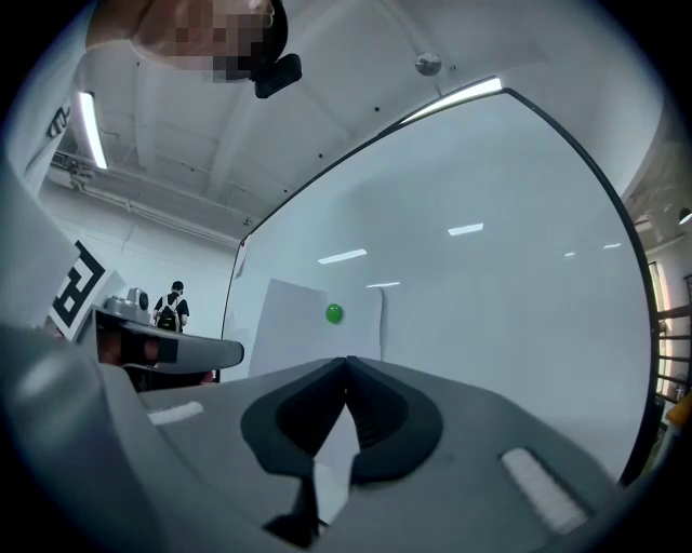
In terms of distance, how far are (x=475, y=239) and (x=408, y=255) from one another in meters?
0.09

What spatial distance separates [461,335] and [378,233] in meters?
0.18

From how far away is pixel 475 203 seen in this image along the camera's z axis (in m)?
0.17

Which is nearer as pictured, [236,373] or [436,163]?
[436,163]

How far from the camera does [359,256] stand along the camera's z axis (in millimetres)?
268

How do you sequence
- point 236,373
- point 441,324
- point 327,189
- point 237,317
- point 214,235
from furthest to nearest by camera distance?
point 214,235, point 237,317, point 236,373, point 327,189, point 441,324

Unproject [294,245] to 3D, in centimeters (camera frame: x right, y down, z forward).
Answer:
(-13.6, -7.5, 40.9)

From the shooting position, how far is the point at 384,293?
8.84 inches

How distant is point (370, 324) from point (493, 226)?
8.09 inches

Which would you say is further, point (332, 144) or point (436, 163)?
point (332, 144)

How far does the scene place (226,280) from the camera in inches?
102.88

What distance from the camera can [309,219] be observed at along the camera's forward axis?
396mm

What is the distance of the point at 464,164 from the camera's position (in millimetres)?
189

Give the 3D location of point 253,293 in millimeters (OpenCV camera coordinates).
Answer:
(-314, 63, 504)

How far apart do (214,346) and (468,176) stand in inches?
13.86

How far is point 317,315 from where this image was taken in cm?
28.6

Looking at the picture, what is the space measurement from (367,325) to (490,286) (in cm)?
16.4

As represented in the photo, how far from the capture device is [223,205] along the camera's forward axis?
2497mm

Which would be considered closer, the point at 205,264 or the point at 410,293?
the point at 410,293

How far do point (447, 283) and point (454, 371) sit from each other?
0.10m

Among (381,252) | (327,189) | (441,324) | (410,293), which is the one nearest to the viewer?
(441,324)

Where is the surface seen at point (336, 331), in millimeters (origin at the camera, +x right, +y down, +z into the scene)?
(-17, 92, 257)

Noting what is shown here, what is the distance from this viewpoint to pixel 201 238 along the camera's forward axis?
237.3 cm
